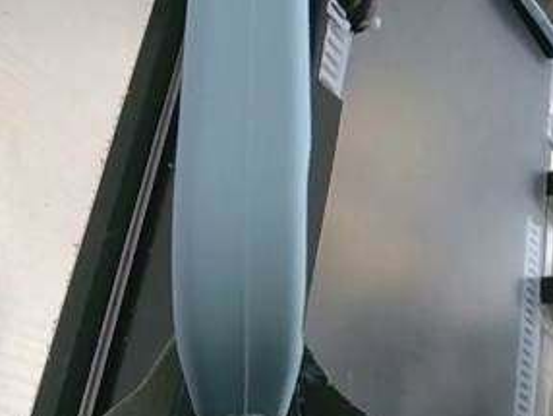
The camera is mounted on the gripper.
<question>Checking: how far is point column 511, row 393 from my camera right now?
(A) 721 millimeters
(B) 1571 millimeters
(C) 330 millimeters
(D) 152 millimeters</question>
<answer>A</answer>
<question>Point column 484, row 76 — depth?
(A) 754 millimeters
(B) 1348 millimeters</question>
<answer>A</answer>
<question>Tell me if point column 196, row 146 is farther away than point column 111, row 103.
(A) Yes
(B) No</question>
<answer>B</answer>
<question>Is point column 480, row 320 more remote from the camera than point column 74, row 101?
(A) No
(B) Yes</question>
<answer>B</answer>
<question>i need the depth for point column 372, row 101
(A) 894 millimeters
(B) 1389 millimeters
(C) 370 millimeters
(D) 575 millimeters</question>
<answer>D</answer>
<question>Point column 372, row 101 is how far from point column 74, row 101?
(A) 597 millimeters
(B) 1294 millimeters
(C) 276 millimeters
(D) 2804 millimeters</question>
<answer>C</answer>
